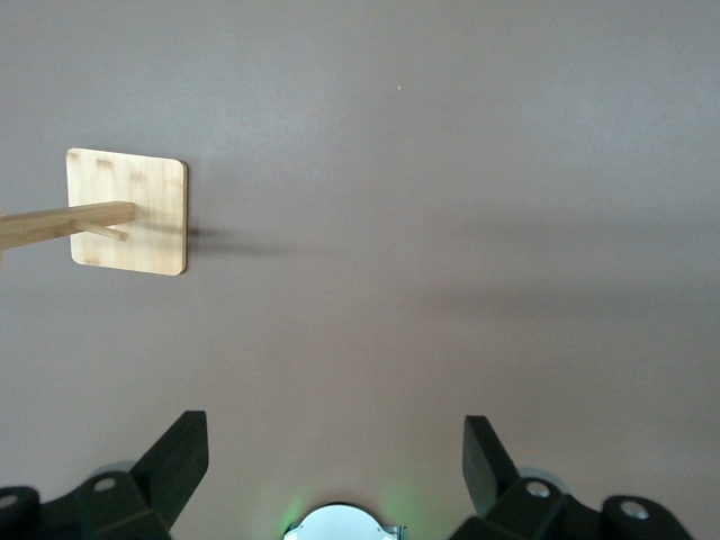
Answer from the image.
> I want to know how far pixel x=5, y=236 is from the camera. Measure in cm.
38.3
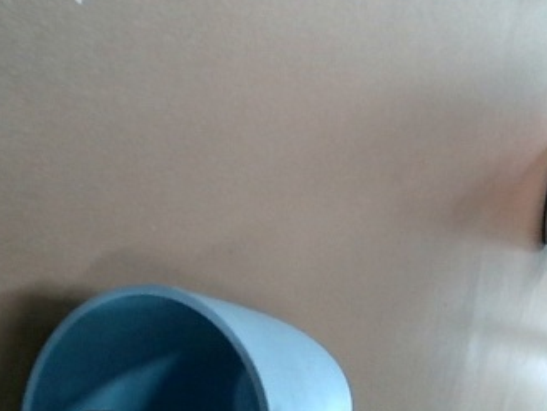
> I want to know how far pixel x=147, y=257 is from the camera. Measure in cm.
21.5
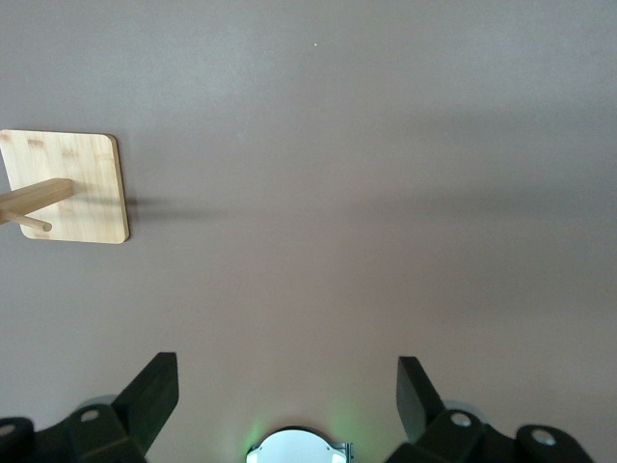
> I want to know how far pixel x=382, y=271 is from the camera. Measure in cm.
56.5
